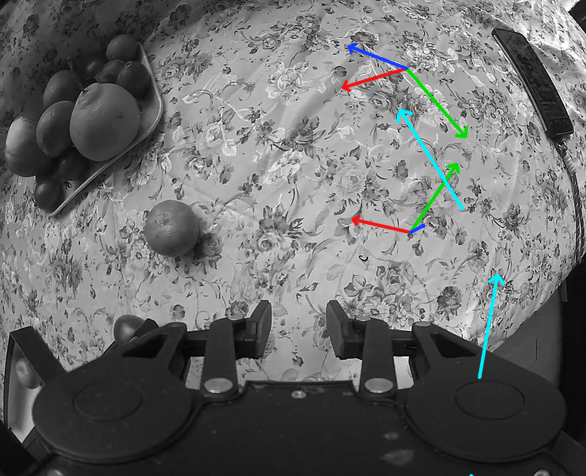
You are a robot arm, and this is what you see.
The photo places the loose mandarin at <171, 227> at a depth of eighteen centimetres.
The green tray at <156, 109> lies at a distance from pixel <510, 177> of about thirty-five centimetres.
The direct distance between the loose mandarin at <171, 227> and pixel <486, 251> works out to twenty-six centimetres.
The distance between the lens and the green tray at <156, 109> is twenty centimetres.
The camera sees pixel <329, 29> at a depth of twenty-one centimetres.
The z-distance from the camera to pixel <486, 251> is twenty-one centimetres.
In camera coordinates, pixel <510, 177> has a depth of twenty-one centimetres.
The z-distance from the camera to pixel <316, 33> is twenty-one centimetres.
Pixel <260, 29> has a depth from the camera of twenty-one centimetres.
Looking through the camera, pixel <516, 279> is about twenty-one centimetres away.
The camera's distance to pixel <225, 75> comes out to twenty-one centimetres.
